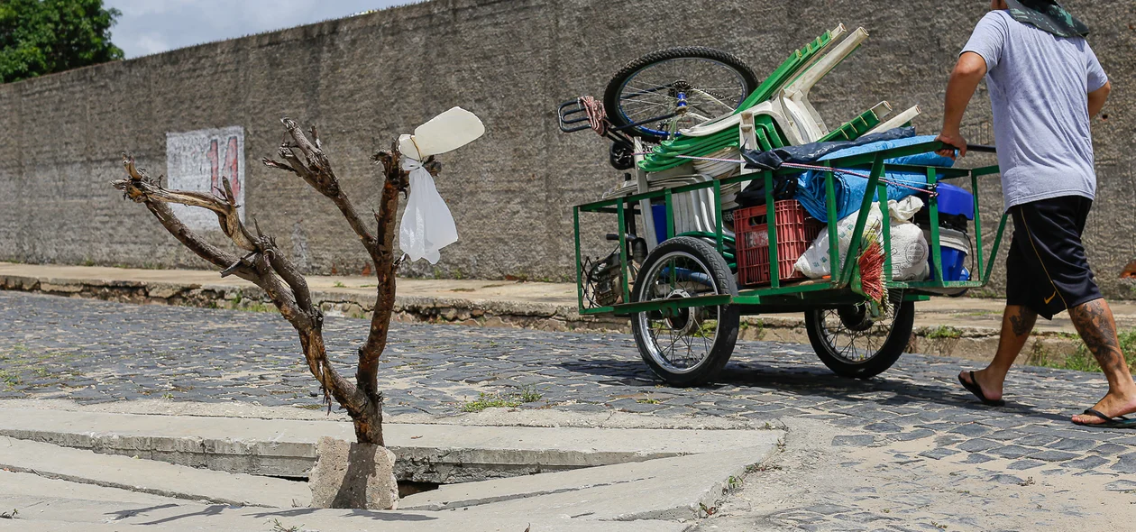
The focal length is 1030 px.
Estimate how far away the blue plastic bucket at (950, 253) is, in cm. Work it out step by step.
Edge pixels: (946, 228), (946, 281)
Physical size across the view ~ 26.3 cm
Apparent size = 281 - 228 = 53 px
Distance from the camera = focal length * physical size / apparent size = 1030 * 26.3 / 53 = 511.1 cm
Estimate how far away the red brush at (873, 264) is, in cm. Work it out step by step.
Edge pixels: (873, 233), (875, 301)
Physical size across the view ~ 31.9 cm
Apparent size = sqrt((875 - 873)**2 + (301 - 233)**2) = 68 px
Distance from the camera = focal length * physical size / apparent size = 1030 * 31.9 / 68 = 483.2 cm
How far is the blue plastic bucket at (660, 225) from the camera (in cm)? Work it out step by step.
Edge pixels: (658, 202), (663, 241)
Physical size across the view ~ 23.0 cm
Apparent size = sqrt((663 - 658)**2 + (241 - 202)**2) = 39 px
Distance from the camera = focal length * physical size / apparent size = 1030 * 23.0 / 39 = 607.4 cm
